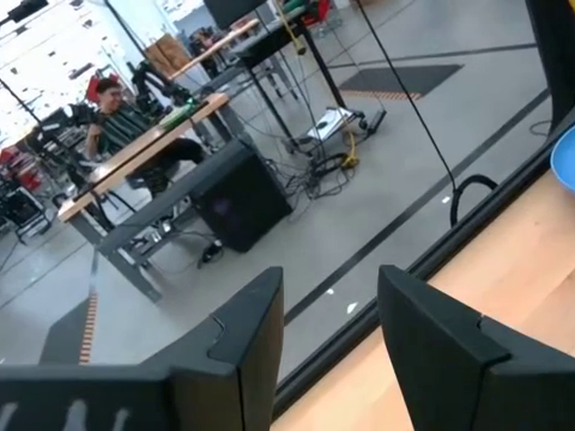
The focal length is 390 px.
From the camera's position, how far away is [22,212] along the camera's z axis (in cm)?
497.6

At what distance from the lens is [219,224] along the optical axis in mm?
2719

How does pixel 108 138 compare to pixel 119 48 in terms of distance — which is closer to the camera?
pixel 108 138

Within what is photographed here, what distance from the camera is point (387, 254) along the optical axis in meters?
2.04

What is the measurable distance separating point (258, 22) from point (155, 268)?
2.27 m

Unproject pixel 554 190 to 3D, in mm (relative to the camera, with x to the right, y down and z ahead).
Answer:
(327, -30, 469)

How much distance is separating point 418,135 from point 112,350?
2.71 meters

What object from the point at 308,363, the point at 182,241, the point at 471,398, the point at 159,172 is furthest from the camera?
the point at 182,241

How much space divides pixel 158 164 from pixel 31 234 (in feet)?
13.09

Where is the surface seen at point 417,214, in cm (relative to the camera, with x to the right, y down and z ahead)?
(73.0, -0.4, 216.9)

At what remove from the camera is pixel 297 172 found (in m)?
3.28

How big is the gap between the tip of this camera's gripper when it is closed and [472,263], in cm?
39.8

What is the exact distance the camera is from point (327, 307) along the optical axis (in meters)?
1.98

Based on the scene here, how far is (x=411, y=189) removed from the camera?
239.2 centimetres

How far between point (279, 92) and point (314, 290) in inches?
94.75

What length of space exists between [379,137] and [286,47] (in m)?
1.05

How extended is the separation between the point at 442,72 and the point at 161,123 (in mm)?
2524

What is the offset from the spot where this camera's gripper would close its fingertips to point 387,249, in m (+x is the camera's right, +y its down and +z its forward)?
(0.525, 0.162, 1.963)

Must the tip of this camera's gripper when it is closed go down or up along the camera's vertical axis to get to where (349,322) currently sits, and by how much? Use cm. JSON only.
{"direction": "down", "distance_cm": 10.6}

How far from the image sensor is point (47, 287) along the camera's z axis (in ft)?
14.84

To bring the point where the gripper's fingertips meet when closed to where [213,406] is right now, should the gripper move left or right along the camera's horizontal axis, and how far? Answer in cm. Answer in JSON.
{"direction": "left", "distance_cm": 2.1}

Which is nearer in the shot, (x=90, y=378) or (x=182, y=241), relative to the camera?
(x=90, y=378)

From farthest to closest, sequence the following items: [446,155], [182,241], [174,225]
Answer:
[182,241] → [174,225] → [446,155]

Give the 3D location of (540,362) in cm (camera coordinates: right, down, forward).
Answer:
(3.8, 2.2, 5.6)

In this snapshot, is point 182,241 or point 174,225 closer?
point 174,225

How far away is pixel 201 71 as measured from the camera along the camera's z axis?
3.92 metres

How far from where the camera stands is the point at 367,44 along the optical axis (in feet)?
16.54
